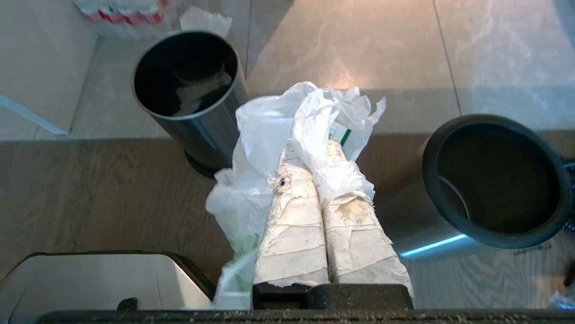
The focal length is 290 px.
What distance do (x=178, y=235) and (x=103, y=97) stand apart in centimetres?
50.3

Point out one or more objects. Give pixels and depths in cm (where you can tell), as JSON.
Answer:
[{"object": "bag", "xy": [265, 122]}, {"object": "steel bin", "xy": [429, 180], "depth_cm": 44.1}]

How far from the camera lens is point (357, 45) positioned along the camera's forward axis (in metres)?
0.911

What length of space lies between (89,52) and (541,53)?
1409 millimetres

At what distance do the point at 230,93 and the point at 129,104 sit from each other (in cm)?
52.3

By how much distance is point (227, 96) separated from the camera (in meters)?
0.513

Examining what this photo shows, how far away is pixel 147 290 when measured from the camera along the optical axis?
0.449 m

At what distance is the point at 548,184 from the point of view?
1.440 feet

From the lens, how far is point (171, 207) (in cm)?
75.8

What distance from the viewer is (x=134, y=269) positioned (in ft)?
1.499

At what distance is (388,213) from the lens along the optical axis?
2.046 ft

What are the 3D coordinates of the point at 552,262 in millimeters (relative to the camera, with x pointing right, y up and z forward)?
(621, -231, 679)

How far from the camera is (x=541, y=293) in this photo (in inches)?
25.84

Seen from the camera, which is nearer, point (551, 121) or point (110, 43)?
point (551, 121)

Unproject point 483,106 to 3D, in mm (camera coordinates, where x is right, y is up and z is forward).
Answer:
(551, 164, 815)

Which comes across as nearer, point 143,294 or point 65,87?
point 143,294

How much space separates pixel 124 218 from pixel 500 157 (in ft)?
2.795

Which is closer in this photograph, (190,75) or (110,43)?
(190,75)
